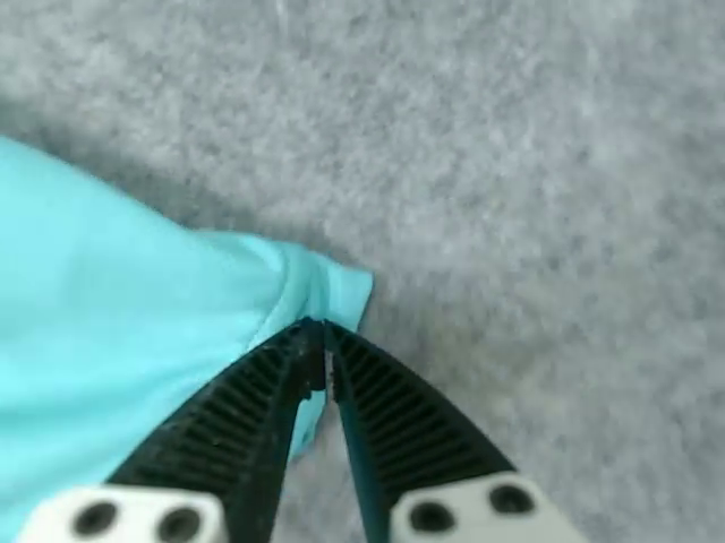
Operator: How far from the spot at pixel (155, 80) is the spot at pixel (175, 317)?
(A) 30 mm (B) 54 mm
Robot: B
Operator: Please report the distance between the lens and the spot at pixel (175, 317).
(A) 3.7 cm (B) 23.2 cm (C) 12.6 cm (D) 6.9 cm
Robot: C
